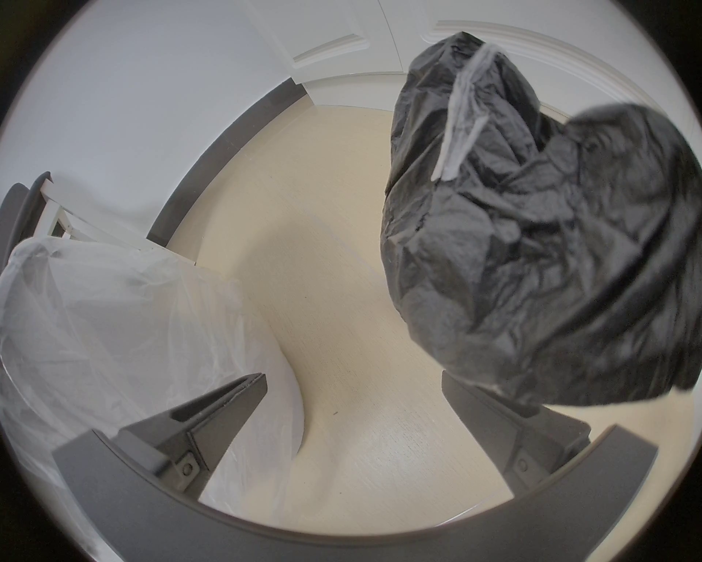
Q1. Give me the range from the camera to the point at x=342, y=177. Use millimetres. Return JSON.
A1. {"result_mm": 271}

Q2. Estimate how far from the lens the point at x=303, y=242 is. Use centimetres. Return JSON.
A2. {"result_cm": 25.5}

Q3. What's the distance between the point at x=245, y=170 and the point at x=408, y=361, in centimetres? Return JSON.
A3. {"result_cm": 60.1}

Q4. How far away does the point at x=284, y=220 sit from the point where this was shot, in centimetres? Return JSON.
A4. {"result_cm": 28.8}

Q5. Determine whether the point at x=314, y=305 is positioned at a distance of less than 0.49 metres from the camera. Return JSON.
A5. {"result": true}

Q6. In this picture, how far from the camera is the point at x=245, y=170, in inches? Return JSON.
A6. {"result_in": 17.7}

